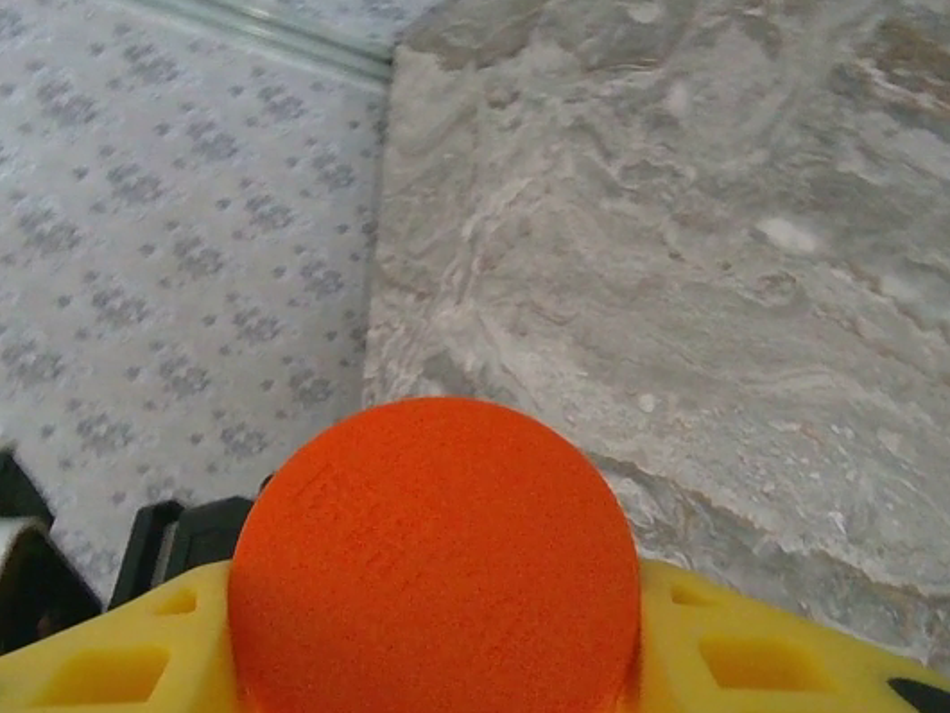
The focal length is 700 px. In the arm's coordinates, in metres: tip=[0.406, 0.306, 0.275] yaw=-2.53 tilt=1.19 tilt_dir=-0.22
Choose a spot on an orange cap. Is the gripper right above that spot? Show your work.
Orange cap: at (434, 581)
Spot straight below the gripper: (433, 606)
Gap right in the image ≈ 0.010 m
Gap up in the image ≈ 0.004 m
Image right, in the arm's axes = (cos(yaw), sin(yaw)) = (cos(-2.53), sin(-2.53)) = (-0.819, -0.574)
Image up, in the arm's axes = (-sin(yaw), cos(yaw)) = (0.574, -0.819)
Move = gap right × image right + gap up × image up = 0.010 × (-0.819, -0.574) + 0.004 × (0.574, -0.819) = (-0.006, -0.009) m
Goal = tip + move = (0.406, 0.306) + (-0.006, -0.009) = (0.400, 0.297) m
Distance to move = √((-0.006)² + (-0.009)²) = 0.011 m
Lined up (within 0.02 m)? 0.011 < 0.02, so yes
